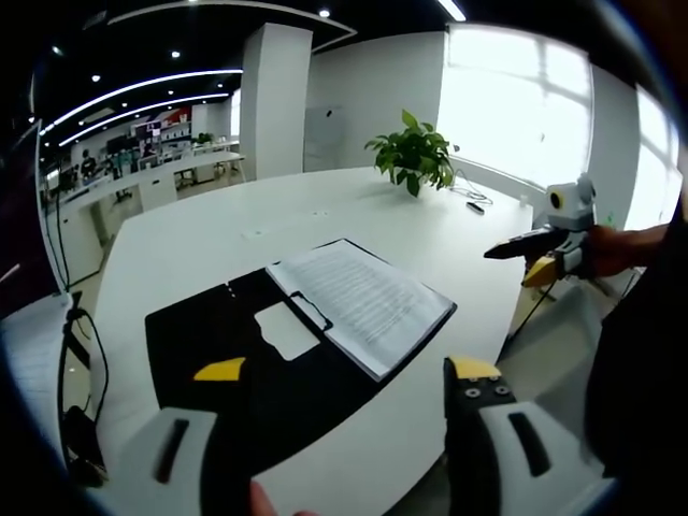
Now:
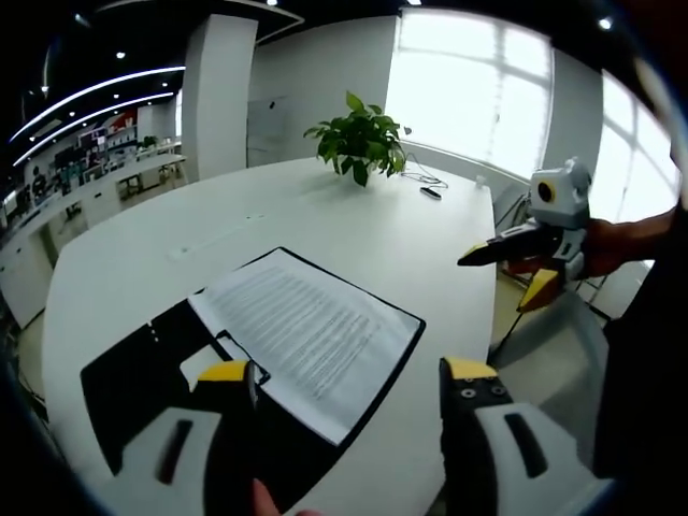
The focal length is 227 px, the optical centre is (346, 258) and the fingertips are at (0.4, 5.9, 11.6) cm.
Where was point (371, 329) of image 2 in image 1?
[414, 302]
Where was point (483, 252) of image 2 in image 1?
[504, 247]
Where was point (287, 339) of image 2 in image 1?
[348, 301]
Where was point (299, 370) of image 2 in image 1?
[356, 322]
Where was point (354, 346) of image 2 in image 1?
[399, 311]
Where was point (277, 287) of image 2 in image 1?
[342, 266]
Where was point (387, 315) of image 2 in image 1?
[427, 294]
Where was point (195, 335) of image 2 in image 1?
[269, 294]
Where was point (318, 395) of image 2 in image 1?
[369, 340]
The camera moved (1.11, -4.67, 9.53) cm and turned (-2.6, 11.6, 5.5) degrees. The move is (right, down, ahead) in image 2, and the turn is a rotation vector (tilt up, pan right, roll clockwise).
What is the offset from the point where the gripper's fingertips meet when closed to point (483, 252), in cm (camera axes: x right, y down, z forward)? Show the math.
Same point in image 1: (504, 247)
Lens distortion: too large to triangulate
Estimated depth ≈ 24.7 cm
Right of the camera ≈ 17.1 cm
Down from the camera ≈ -0.8 cm
Offset = (right, down, depth) − fingertips = (17.1, -0.8, 24.7) − (0.4, 5.9, 11.6) = (16.7, -6.7, 13.1) cm
Would the fingertips close on that exact spot? no
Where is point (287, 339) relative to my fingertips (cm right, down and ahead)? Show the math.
Same point in image 1: (348, 301)
Lens distortion: too large to triangulate
Estimated depth ≈ 27.1 cm
Right of the camera ≈ -7.5 cm
Down from the camera ≈ 10.3 cm
Offset = (right, down, depth) − fingertips = (-7.5, 10.3, 27.1) − (0.4, 5.9, 11.6) = (-7.9, 4.4, 15.5) cm
Would the fingertips close on that exact spot? no
